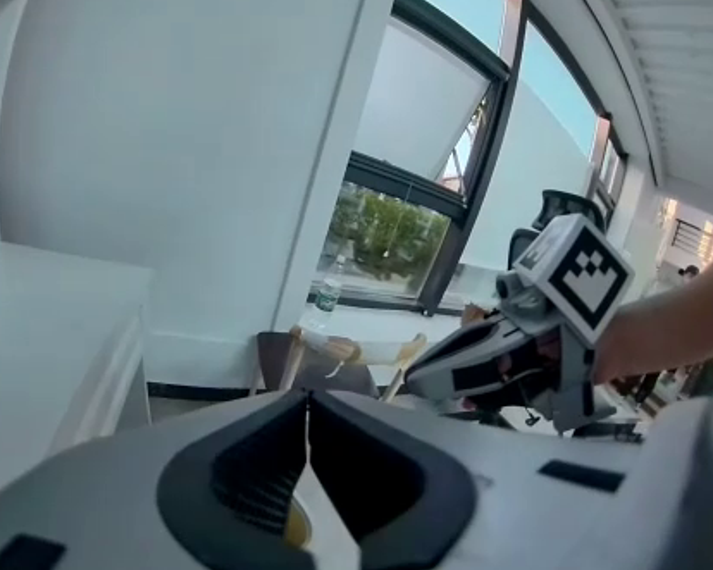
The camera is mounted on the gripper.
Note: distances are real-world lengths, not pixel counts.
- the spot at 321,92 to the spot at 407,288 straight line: 4.1 feet
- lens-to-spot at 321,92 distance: 2.2 feet
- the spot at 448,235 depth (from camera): 5.2 feet
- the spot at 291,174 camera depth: 2.4 feet
